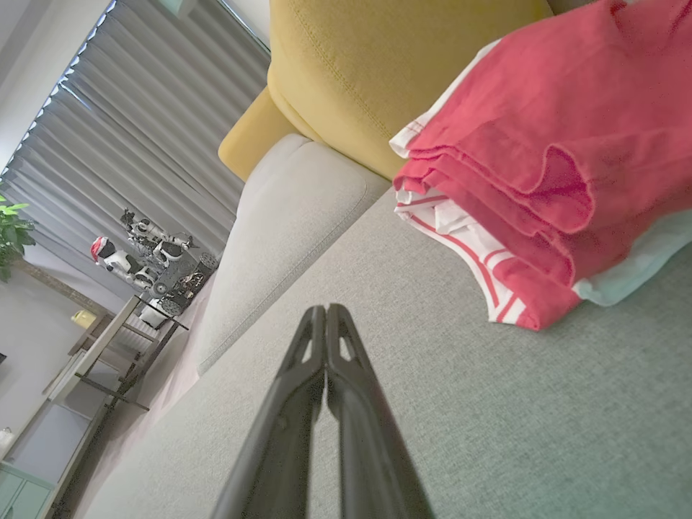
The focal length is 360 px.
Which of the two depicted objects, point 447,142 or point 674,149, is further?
point 447,142

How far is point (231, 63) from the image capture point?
3338mm

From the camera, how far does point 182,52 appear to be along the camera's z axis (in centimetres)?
323.1

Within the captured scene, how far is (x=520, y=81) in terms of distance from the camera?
184 mm

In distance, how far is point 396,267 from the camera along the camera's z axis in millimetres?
296

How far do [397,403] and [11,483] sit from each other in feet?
8.382

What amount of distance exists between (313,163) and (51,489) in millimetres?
2329

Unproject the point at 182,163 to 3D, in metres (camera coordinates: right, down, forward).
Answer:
(-1.634, -0.962, 3.538)

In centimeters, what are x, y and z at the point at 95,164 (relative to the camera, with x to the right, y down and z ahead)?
(-245.4, -93.5, 338.0)

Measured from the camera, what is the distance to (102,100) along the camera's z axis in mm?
3220

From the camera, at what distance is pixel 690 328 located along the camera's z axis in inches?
5.49

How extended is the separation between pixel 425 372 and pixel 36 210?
4.540 meters

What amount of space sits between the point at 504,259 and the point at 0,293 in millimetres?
3844

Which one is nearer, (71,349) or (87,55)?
(71,349)

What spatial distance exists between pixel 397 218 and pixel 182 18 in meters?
3.435

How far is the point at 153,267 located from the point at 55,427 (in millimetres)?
1778

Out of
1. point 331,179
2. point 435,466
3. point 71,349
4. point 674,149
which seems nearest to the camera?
point 674,149

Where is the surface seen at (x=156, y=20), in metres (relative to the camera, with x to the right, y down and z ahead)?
(-1.660, -2.092, 3.113)

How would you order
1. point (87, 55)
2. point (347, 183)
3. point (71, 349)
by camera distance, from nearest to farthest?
point (347, 183) < point (71, 349) < point (87, 55)

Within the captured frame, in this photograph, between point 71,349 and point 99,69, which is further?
point 99,69

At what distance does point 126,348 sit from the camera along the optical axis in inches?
126.75

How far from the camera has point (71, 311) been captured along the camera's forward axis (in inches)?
121.55

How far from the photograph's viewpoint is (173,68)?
3257 mm
